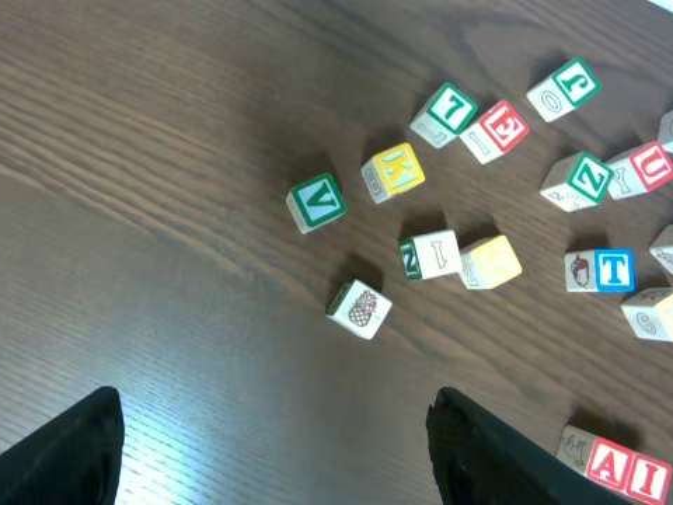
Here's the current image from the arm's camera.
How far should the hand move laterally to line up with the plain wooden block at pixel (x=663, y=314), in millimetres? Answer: right 283 mm
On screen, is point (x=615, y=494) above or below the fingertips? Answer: below
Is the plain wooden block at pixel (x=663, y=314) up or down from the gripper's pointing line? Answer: down
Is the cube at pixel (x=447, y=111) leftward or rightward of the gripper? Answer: right
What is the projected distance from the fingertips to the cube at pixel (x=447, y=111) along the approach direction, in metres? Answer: 0.265 m
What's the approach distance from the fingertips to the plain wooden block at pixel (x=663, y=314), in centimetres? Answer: 20.3 cm
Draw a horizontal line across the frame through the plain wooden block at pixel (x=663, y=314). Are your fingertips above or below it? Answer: below
